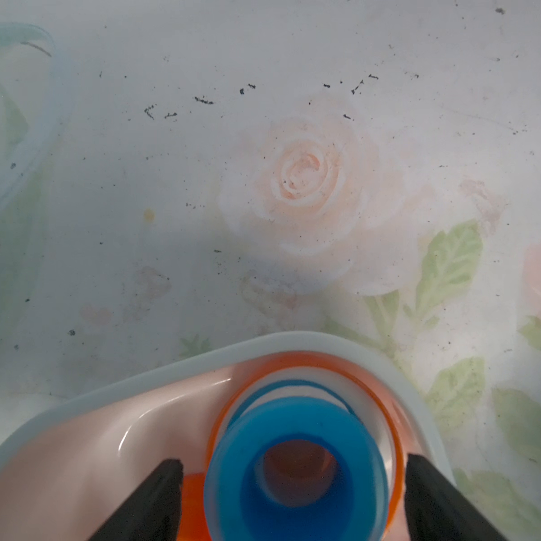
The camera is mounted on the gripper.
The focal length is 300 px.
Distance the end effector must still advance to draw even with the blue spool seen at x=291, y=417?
0.009 meters
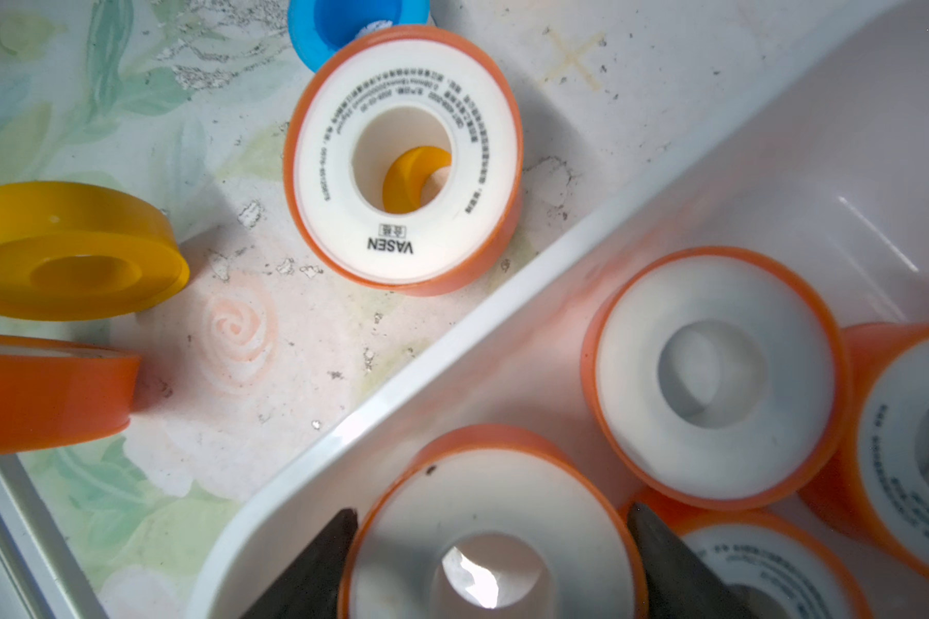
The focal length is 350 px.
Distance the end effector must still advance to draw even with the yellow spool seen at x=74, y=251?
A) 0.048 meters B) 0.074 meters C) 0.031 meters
A
